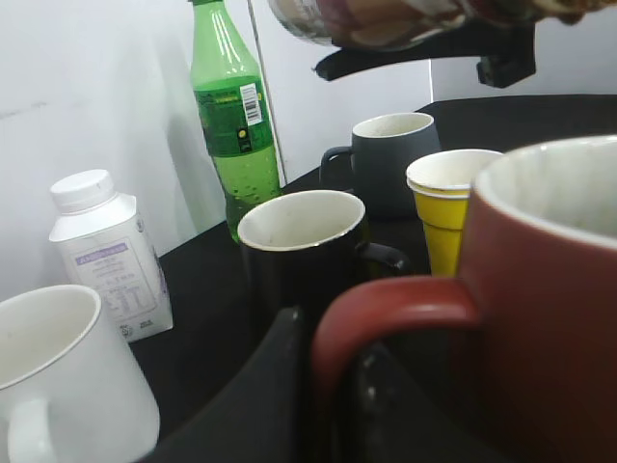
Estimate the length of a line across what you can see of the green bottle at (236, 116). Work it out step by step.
Real size ≈ 5.8 cm
Opposite edges: (202, 124), (267, 109)
Size in the image = √((267 − 202)² + (124 − 109)²) = 67 px
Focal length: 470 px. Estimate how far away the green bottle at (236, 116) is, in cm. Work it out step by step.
Depth = focal length × real size ÷ size in the image = 470 × 5.8 ÷ 67 = 40.7 cm
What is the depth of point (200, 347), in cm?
32.5
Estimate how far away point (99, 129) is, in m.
0.41
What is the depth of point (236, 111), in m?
0.40
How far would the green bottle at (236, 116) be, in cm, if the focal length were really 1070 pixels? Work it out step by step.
Depth = focal length × real size ÷ size in the image = 1070 × 5.8 ÷ 67 = 92.6 cm
